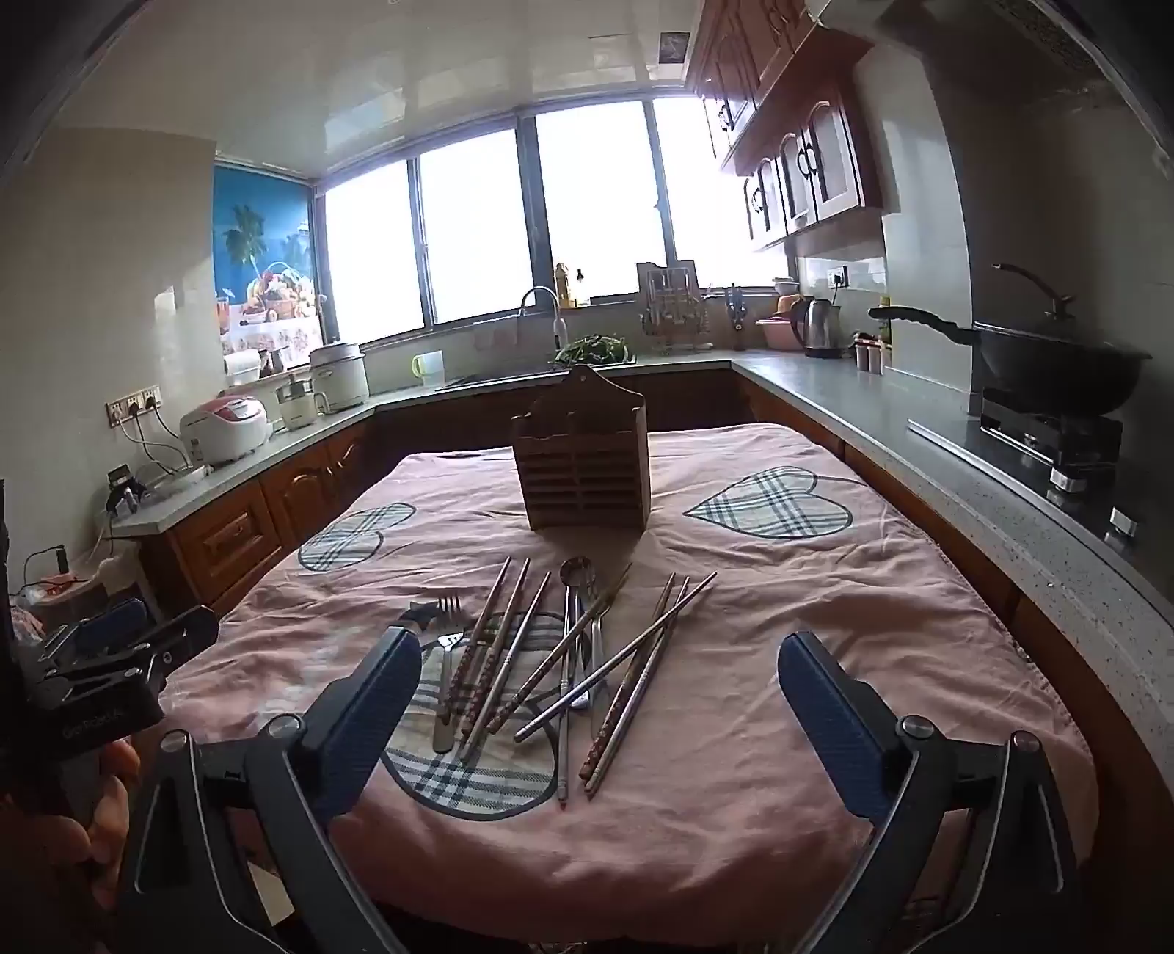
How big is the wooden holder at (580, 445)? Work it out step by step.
True size ≈ 19.3 cm
Opposite edges: (576, 365), (584, 525)
Size in the image = √((584 - 576)² + (525 - 365)²) = 160 px
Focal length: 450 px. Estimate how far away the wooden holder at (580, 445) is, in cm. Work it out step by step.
Distance from the camera = focal length × true size / size in the image = 450 × 19.3 / 160 = 54.3 cm
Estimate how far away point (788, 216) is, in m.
1.278
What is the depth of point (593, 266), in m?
2.107
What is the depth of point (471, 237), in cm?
208.6
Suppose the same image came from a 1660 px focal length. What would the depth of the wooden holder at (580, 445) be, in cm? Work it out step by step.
Distance from the camera = focal length × true size / size in the image = 1660 × 19.3 / 160 = 200.2 cm
